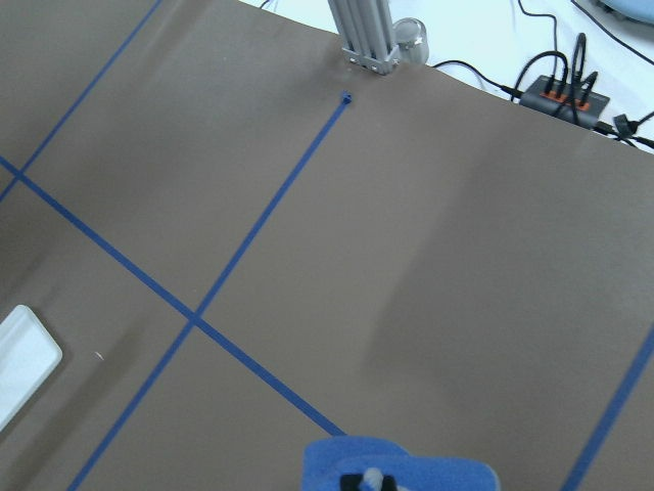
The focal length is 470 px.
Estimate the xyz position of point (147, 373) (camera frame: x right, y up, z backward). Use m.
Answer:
(-0.206, -0.148, -0.539)

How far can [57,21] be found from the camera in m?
0.82

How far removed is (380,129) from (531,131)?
0.17 m

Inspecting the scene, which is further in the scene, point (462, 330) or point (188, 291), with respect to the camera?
point (188, 291)

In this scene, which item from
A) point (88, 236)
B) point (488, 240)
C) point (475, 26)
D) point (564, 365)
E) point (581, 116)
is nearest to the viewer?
point (564, 365)

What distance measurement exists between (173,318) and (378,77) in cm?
38.5

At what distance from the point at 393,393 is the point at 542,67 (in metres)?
0.49

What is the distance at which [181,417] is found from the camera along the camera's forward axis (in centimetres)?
51.0

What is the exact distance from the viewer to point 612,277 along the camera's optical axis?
1.444ft

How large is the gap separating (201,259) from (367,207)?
210 mm

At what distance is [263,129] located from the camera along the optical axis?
61.5cm

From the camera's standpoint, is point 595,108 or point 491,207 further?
point 595,108

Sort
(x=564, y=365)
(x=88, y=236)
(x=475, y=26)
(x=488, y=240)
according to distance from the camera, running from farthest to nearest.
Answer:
(x=475, y=26), (x=88, y=236), (x=488, y=240), (x=564, y=365)

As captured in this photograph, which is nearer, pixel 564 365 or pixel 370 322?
pixel 564 365

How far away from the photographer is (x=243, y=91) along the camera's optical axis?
2.121ft

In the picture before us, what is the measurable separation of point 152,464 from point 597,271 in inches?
19.26

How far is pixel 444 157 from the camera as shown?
53.0cm

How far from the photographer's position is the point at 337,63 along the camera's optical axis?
0.62 meters

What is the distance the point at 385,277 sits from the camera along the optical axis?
19.72 inches

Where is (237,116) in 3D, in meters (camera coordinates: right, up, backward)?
(-0.122, 0.172, -0.635)

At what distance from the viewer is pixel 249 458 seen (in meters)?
0.47

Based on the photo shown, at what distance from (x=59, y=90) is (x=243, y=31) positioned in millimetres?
322

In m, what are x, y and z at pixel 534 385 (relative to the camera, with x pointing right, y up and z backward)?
(0.187, -0.128, -0.427)
